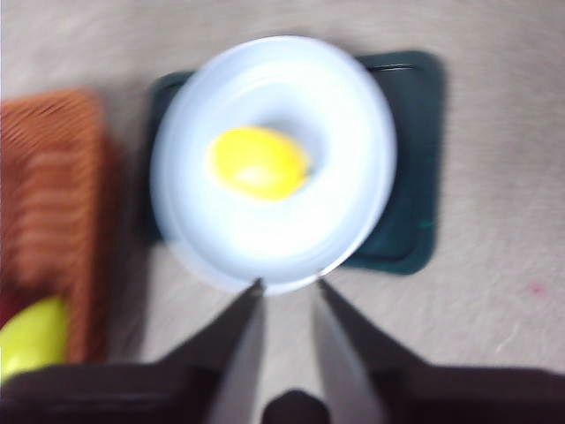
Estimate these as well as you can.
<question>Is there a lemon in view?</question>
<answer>yes</answer>
